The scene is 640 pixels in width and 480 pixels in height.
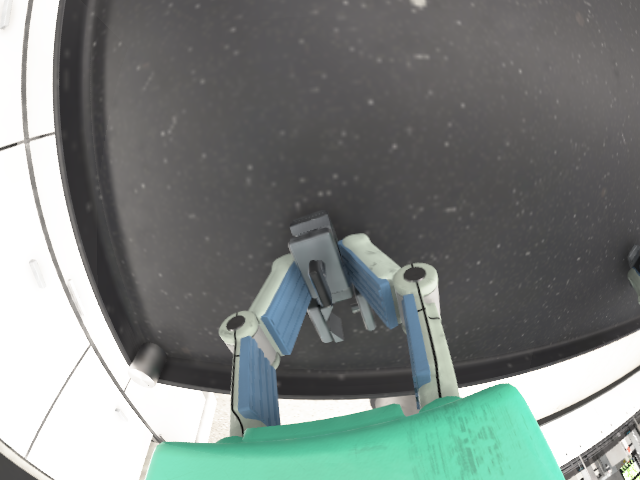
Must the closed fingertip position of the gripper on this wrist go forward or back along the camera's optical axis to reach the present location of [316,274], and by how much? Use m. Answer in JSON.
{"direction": "back", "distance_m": 0.030}

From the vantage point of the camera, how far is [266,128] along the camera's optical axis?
0.13 m

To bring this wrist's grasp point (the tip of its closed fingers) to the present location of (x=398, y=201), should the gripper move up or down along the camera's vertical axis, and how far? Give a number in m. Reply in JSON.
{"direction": "up", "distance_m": 0.037}

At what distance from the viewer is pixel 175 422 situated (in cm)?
92.4

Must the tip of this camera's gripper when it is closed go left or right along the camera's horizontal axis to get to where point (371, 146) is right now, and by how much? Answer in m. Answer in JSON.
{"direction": "right", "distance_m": 0.022}

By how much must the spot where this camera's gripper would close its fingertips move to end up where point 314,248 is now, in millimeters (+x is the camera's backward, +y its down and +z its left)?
(14, -13, 5)

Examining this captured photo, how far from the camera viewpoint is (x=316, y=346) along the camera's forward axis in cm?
19.4

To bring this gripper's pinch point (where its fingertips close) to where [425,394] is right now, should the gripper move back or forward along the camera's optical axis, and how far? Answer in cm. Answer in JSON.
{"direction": "back", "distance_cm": 6.8}

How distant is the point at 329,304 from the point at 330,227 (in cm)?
4.1

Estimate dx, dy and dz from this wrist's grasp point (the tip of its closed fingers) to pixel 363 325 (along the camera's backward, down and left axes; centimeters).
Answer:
(-6.0, 4.2, -2.7)

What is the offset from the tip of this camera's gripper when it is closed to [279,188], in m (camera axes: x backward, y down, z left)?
(-0.016, -0.043, 0.024)

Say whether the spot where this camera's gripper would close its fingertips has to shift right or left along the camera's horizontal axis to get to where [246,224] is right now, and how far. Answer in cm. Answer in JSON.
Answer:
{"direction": "left", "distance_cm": 4.3}

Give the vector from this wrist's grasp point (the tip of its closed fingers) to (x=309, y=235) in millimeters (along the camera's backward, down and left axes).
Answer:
(15, -18, 7)

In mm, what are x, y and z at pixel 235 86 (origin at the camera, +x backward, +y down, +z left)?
(-118, -73, 40)

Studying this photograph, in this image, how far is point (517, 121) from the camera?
12.6 cm

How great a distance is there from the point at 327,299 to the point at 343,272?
2.0 cm

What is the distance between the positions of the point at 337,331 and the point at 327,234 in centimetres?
6.5

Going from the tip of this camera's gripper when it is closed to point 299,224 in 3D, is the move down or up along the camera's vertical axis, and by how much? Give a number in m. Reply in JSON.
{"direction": "up", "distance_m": 0.023}

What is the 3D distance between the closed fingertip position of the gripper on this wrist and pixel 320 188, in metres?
0.05

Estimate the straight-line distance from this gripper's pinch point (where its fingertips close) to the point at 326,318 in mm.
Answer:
26
